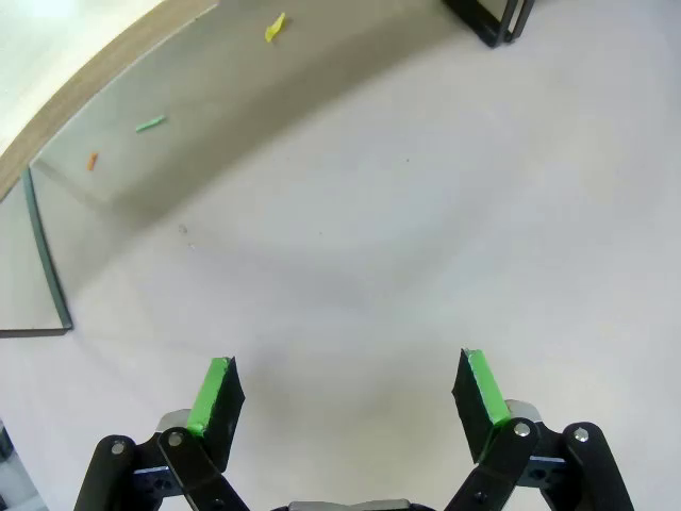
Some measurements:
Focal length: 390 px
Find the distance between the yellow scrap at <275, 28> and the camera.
The yellow scrap at <275, 28> sits about 25.1 cm away.
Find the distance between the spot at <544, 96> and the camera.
The spot at <544, 96> sits about 23.6 cm away.
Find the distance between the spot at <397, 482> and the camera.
The spot at <397, 482> sits about 21.5 cm away.
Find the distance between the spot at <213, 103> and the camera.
The spot at <213, 103> sits about 24.8 cm away.
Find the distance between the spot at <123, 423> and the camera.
The spot at <123, 423> sits about 22.7 cm away.
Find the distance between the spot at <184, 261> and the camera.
The spot at <184, 261> sits about 23.7 cm away.
